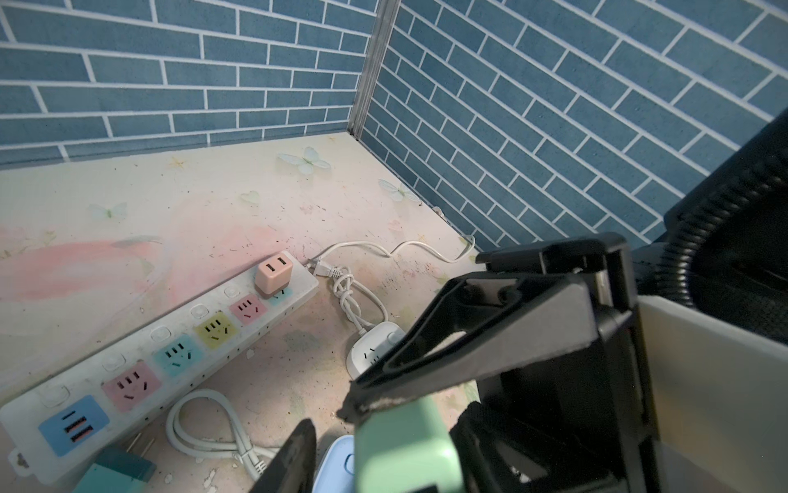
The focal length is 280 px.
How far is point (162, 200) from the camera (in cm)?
44.0
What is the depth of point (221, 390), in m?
0.32
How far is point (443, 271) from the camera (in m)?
0.59
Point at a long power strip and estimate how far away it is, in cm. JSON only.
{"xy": [91, 404], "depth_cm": 24.9}
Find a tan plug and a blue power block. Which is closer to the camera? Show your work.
Tan plug: at (272, 276), depth ≈ 34.4 cm
Blue power block: at (75, 423), depth ≈ 23.8 cm
Depths: 23.8 < 34.4
Closer: blue power block
